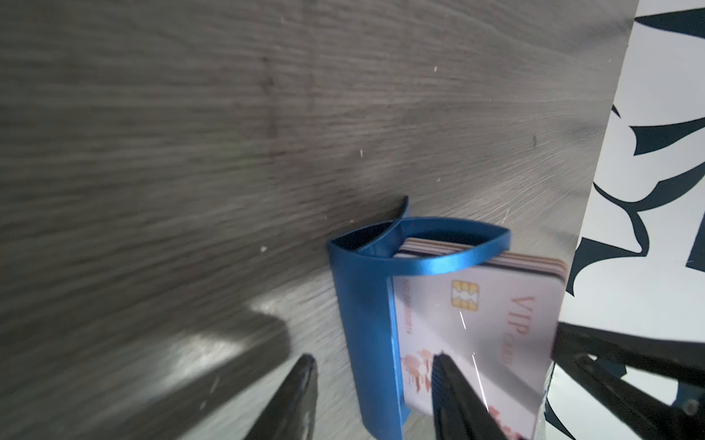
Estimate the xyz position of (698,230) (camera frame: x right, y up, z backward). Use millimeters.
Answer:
(511, -15, -390)

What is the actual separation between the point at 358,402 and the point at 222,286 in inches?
3.74

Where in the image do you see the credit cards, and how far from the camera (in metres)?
(479,320), 0.096 metres

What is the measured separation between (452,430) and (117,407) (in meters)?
0.084

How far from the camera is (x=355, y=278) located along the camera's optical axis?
0.097 m

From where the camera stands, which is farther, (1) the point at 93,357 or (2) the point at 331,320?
(2) the point at 331,320

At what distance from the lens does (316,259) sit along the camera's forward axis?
0.329ft

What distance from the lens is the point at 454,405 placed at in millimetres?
72

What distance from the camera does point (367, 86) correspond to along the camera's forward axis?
0.312 ft

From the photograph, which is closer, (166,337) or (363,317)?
(166,337)

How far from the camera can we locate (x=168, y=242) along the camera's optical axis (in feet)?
0.229

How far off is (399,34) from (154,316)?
109 millimetres

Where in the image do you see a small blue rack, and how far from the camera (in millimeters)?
(364, 341), 110 millimeters

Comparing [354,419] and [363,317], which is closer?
[363,317]

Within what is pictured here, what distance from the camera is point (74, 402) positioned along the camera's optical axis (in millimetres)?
66

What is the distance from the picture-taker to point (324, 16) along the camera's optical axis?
80 mm

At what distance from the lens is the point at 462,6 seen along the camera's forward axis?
0.116 metres

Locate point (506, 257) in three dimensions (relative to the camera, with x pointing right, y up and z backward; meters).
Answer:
(0.049, -0.011, -0.088)

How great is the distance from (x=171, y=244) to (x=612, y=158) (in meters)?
0.610
